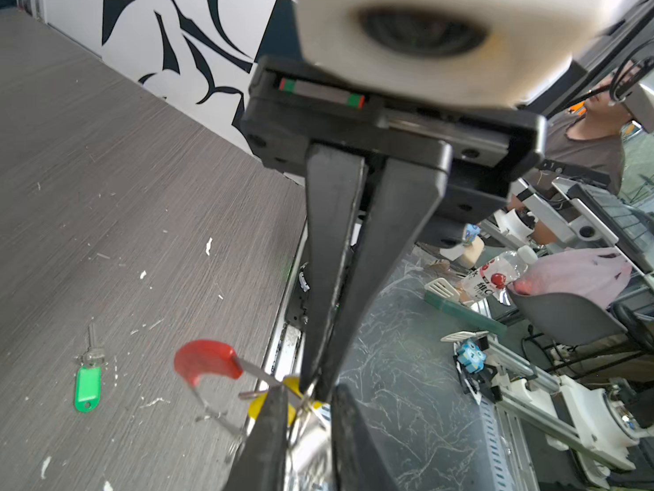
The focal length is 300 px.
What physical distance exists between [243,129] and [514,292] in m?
1.474

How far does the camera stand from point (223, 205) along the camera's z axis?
568 mm

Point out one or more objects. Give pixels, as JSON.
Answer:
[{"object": "red sleeve", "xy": [207, 357]}]

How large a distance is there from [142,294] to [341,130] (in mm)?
413

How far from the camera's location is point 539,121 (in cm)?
10.8

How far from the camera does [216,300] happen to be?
1.501 ft

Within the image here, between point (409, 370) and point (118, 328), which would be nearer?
point (118, 328)

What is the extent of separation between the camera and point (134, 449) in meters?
0.317

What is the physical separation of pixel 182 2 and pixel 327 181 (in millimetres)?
709

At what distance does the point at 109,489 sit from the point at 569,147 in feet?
5.390

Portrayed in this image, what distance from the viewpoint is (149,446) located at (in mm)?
325

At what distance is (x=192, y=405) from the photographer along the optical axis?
0.368 meters

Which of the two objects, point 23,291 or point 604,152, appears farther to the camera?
point 604,152

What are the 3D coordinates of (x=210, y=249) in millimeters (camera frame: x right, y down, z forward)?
(-202, 6, 499)

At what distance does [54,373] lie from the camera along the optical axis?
311 millimetres

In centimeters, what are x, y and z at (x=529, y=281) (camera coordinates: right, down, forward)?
(82.6, 13.5, 128.5)

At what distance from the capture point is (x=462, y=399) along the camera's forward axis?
62.4 cm

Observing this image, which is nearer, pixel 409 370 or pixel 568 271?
pixel 409 370
